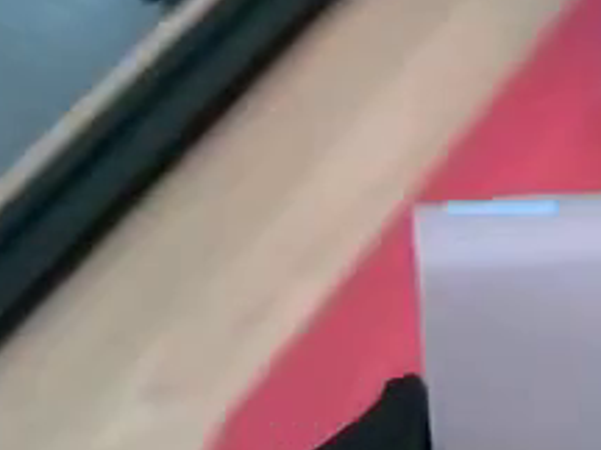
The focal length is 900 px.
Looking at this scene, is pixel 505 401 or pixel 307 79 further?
pixel 307 79

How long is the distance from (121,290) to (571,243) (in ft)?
0.665

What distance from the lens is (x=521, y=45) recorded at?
0.284 m

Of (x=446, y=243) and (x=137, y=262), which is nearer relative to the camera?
(x=446, y=243)

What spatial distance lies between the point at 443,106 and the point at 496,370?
20.1 cm

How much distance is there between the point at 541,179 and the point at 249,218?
87mm

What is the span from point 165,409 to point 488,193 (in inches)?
4.32

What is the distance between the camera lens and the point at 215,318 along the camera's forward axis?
0.880 ft

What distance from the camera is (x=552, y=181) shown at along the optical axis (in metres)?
0.269

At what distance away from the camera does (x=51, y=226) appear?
0.270 meters

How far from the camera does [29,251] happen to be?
0.269 meters

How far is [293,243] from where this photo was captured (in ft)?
0.893

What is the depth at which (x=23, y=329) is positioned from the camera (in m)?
0.275

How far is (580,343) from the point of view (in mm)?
86

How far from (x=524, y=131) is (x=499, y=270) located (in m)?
0.189

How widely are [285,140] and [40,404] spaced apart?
99 mm

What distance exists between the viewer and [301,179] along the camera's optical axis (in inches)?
10.95

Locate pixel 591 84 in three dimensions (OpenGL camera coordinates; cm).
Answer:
(9.1, 4.5, -27.5)

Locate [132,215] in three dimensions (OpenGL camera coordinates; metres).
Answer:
(-0.046, 0.002, -0.282)

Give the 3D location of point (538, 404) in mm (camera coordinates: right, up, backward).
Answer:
(24, -18, -87)
